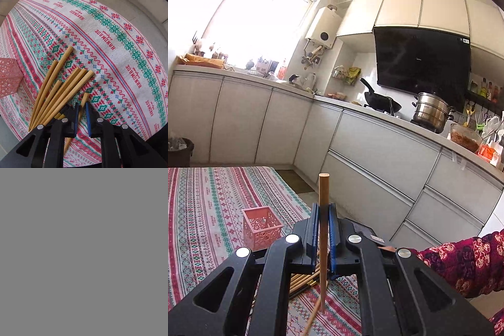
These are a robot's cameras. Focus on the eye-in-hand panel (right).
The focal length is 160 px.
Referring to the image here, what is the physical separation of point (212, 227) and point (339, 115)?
1083mm

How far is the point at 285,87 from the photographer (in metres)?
1.131

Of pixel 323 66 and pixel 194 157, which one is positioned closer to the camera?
pixel 194 157

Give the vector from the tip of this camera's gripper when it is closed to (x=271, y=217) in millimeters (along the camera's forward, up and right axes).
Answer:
(221, -84, -146)

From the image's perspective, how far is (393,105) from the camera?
3.721 feet

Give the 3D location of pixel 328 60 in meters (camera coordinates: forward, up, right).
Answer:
(1.624, 1.305, -0.070)

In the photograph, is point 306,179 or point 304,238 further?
point 306,179

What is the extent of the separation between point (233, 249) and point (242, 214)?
0.141 meters

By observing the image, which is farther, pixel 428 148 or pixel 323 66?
pixel 323 66

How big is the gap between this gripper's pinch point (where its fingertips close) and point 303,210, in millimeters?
472

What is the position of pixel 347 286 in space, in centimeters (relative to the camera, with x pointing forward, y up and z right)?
(32.3, -30.1, 3.6)

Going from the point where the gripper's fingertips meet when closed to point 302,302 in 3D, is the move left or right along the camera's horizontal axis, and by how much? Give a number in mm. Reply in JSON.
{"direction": "left", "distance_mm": 57}

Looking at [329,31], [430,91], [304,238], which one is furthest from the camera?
[329,31]

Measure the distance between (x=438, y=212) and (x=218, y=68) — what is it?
1.618 m

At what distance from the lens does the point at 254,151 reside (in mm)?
1212

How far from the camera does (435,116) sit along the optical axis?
0.891 metres

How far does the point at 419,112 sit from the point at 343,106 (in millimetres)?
564

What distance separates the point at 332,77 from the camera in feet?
5.356

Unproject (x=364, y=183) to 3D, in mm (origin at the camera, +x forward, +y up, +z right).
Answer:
(1022, -101, 189)

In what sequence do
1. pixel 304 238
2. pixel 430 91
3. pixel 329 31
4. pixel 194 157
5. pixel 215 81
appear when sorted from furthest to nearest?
pixel 329 31
pixel 430 91
pixel 194 157
pixel 215 81
pixel 304 238

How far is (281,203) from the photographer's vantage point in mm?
564

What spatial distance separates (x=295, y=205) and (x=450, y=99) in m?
1.338

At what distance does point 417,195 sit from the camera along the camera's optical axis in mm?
786

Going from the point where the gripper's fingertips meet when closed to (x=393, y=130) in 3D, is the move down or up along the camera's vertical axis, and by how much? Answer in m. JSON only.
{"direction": "up", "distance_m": 0.256}

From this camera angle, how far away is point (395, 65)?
119.6 cm

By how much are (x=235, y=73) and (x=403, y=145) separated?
1196mm

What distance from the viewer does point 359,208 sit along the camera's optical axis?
3.471ft
